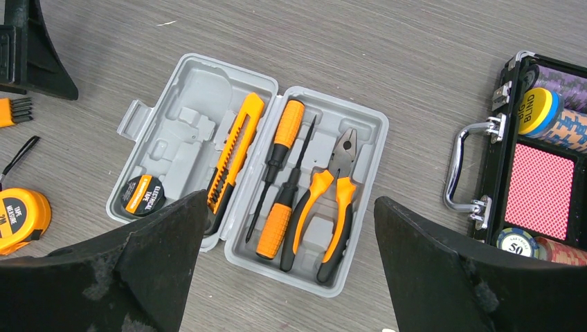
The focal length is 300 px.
### Depth of the spot at [297, 184] from the viewer?
A) 20.5 cm
B) 13.4 cm
C) 31.5 cm
D) 8.7 cm
C)

### Find the depth of the spot at [374, 160].
A) 53.6 cm
B) 30.2 cm
B)

### Measure the spot at [374, 160] to the spot at [236, 23], straight line.
A) 25.0 cm
B) 53.9 cm
A)

### Any idea how far the spot at [297, 184] is from the spot at [222, 95]?
A) 14.0 cm
B) 6.7 cm
A)

### At what distance from the camera does the spot at [236, 23] appear?
A) 20.1 cm
B) 73.0 cm
C) 139.1 cm
D) 38.3 cm
D)

### At what distance from the camera does the spot at [323, 50] appear?
A) 37.4 cm
B) 76.8 cm
C) 8.9 cm
D) 18.2 cm
A)

### What's the depth of the spot at [222, 95] in this frame?
A) 309.0 cm
B) 35.2 cm
C) 72.6 cm
D) 149.8 cm
B)

### What's the straight distance from the spot at [554, 234] over to the spot at [235, 195]?
A) 32.6 cm
B) 68.8 cm
A)

